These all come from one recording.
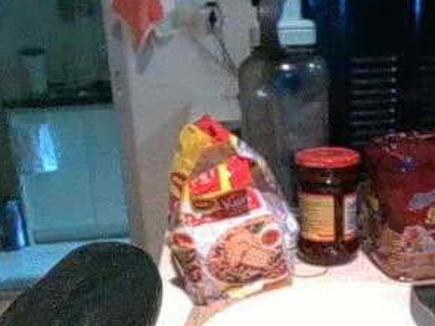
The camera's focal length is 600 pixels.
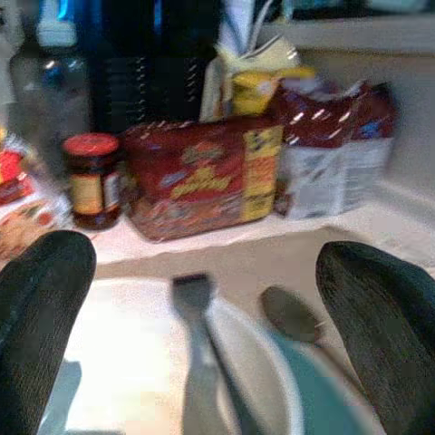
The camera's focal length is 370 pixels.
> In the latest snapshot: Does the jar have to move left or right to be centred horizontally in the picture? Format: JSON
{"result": "right"}
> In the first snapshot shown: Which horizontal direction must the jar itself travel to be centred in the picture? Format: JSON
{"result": "left"}
